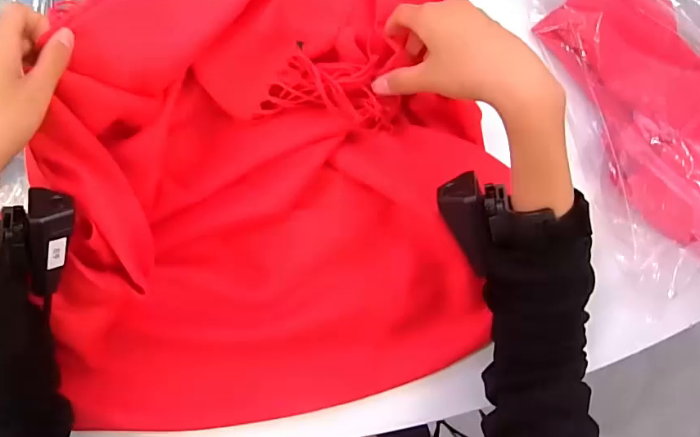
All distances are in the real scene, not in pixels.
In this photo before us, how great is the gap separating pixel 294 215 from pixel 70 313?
7.07 inches

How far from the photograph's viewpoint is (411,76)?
1.033 ft

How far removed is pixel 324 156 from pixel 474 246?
0.410ft

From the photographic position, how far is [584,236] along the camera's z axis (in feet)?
0.985

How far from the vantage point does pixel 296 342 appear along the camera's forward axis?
1.184 feet

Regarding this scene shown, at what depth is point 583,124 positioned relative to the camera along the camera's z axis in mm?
412

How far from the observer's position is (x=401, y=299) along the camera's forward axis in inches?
14.66

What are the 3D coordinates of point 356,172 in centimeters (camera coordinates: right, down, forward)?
(0.5, -3.3, 36.5)

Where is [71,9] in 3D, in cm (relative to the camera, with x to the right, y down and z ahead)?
(-16.9, -13.2, 26.0)

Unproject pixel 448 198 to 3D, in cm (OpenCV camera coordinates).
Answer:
(6.6, -1.2, 32.9)

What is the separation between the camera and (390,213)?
36.8 centimetres

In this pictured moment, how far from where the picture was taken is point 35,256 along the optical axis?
0.844 ft

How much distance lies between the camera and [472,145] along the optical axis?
38.8 centimetres

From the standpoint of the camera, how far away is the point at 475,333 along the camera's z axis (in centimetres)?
38.7
